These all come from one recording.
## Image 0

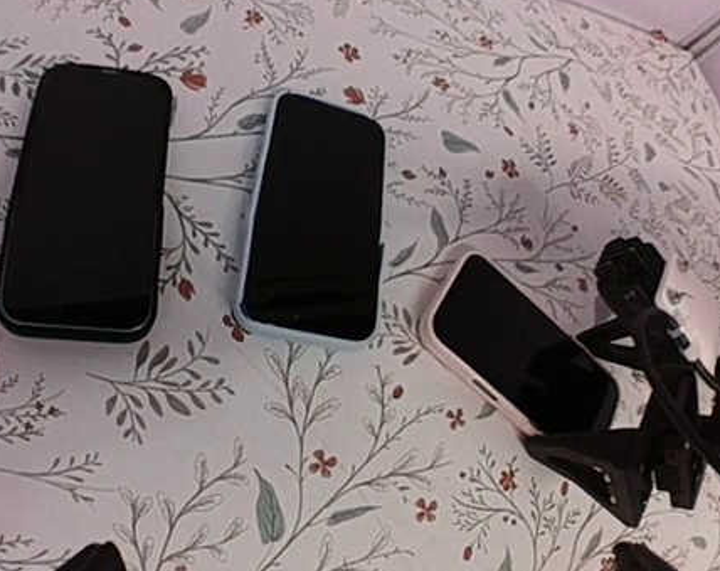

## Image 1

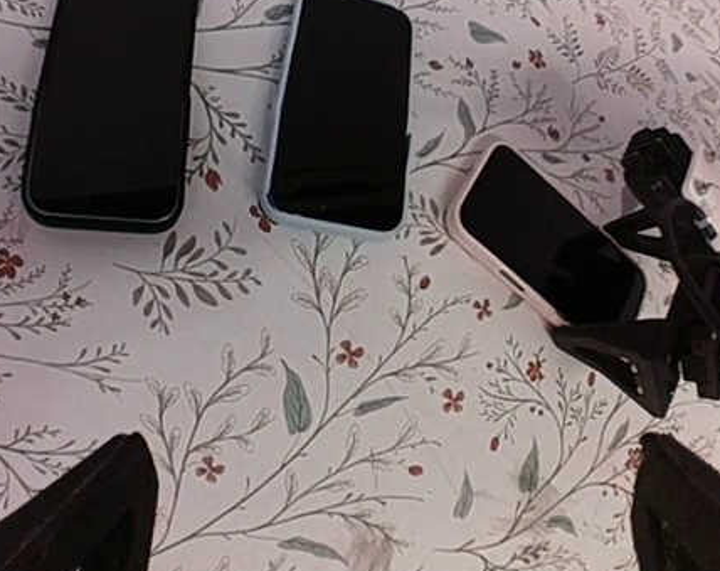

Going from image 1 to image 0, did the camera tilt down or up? Up.
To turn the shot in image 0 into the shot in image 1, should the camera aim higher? No.
